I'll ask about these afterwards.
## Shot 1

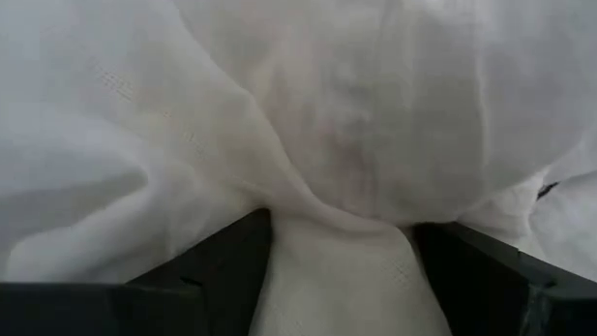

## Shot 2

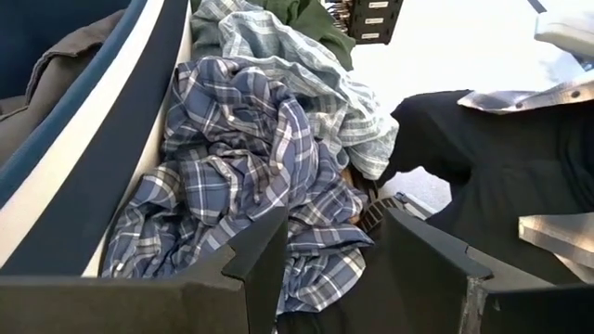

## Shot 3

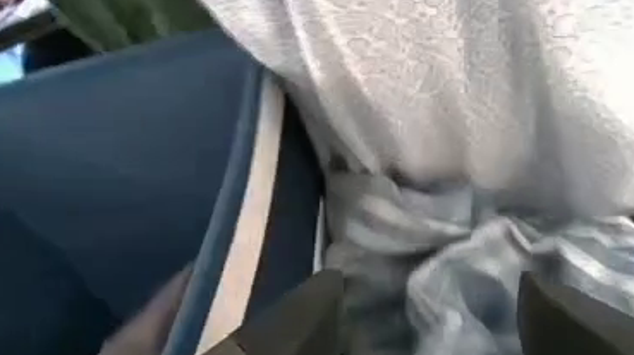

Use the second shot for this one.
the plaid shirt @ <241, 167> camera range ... 0.252 metres
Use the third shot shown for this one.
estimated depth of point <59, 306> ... 0.426 metres
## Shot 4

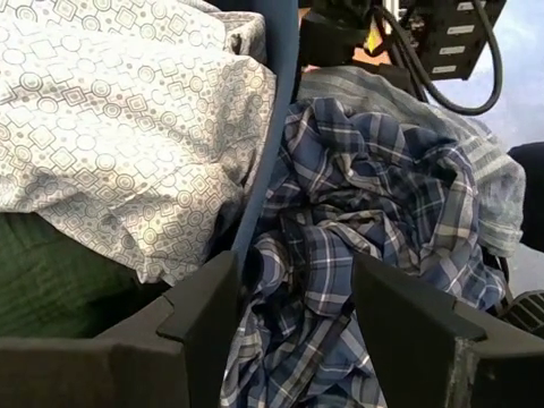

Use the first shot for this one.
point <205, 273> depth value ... 0.063 metres
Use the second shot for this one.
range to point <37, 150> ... 0.137 metres
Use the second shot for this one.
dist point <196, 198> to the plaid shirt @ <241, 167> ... 0.044 metres
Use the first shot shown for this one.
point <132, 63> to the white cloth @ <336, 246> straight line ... 0.082 metres
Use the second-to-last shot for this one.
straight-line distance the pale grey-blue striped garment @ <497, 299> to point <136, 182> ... 0.232 metres
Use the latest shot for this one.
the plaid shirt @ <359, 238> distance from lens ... 0.225 metres
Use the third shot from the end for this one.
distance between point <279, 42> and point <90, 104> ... 0.238 metres
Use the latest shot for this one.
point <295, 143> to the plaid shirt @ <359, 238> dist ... 0.076 metres
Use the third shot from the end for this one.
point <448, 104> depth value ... 0.557 metres
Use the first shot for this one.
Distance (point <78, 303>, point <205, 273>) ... 0.028 metres
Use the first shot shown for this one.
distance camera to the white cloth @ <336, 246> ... 0.092 metres
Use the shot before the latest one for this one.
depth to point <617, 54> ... 0.190 metres
